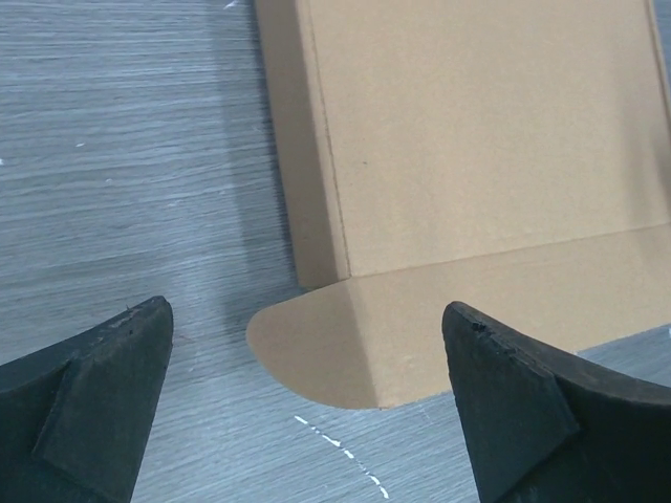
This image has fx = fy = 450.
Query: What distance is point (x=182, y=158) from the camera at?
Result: The depth is 24.2 centimeters.
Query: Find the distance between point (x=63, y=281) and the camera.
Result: Roughly 21.4 centimeters from the viewpoint.
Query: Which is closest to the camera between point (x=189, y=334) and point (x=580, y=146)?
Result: Point (x=189, y=334).
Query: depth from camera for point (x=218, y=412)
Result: Approximately 23.8 centimeters.
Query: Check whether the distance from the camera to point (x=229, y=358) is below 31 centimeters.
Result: Yes
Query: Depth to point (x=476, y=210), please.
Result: 23.7 centimeters from the camera.
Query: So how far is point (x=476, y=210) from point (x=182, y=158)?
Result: I'd say 15.8 centimeters.
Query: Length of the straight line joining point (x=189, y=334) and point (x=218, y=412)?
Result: Around 4.4 centimeters, point to point.
